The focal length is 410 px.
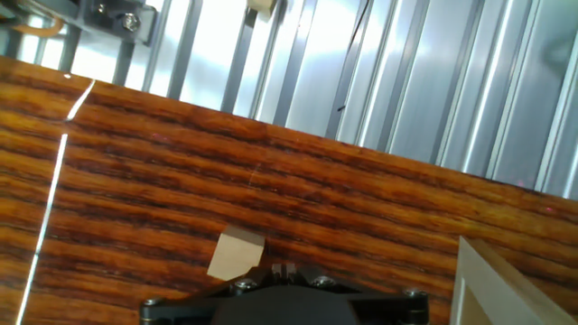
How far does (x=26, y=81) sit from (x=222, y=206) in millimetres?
167

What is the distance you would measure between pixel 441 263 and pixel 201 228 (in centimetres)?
18.1

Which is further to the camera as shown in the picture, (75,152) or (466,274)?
(75,152)

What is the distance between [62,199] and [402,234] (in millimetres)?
252

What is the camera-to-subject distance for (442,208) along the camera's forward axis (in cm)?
30.6

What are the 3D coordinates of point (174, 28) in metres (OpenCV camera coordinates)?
(-0.086, -0.095, 0.300)

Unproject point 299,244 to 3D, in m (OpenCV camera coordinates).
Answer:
(0.006, 0.064, 0.305)

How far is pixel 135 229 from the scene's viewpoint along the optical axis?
0.30m

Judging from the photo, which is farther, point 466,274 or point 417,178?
point 417,178

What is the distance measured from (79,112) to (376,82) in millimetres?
218

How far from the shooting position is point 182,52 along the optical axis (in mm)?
301

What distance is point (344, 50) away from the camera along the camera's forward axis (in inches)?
11.94

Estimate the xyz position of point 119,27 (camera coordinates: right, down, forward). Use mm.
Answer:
(-120, -92, 287)

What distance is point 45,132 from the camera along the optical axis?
298mm

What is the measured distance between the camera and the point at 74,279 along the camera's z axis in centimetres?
30.2

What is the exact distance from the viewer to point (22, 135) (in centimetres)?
29.7

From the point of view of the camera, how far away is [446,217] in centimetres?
30.7

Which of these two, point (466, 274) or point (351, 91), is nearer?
point (466, 274)

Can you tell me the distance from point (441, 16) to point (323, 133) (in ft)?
0.40

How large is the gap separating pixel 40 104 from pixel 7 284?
0.445ft

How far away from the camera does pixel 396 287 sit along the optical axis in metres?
0.31
